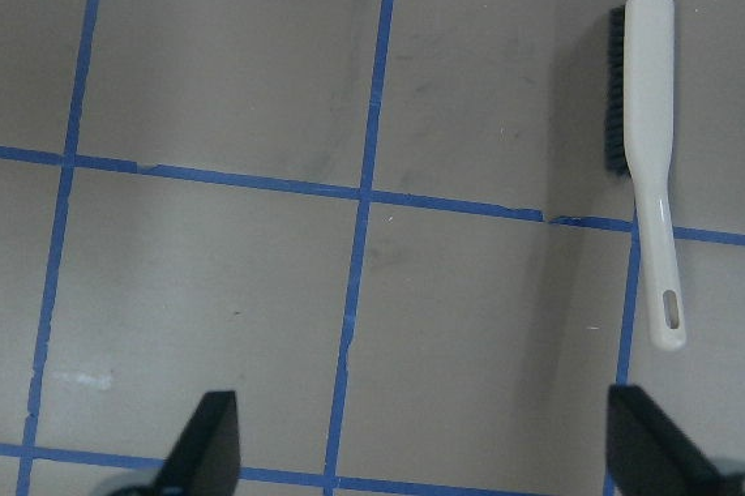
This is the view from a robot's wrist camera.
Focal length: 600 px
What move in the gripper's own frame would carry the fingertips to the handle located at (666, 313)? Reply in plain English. Move 20.5 centimeters to the right, 6.7 centimeters down and 28.6 centimeters forward.
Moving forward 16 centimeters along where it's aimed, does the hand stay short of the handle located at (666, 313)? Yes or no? yes
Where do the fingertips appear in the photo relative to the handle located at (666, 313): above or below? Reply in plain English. The fingertips appear below the handle located at (666, 313) in the photo.
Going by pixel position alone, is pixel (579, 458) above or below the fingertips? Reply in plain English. Pixel (579, 458) appears below the fingertips in the image.
